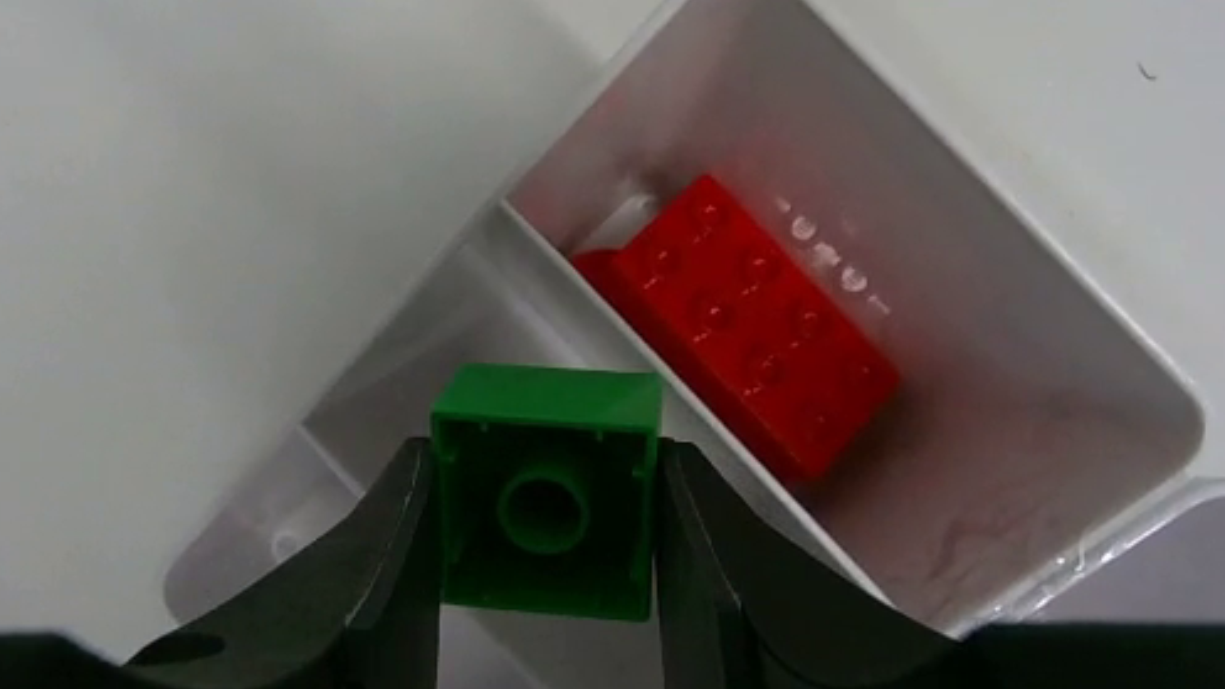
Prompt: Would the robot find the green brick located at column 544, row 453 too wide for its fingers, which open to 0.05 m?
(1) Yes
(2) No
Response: (2)

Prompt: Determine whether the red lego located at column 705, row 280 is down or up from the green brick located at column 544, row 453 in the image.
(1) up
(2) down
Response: (1)

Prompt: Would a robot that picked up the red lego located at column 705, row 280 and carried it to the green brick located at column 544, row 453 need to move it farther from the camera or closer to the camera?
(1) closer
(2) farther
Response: (1)

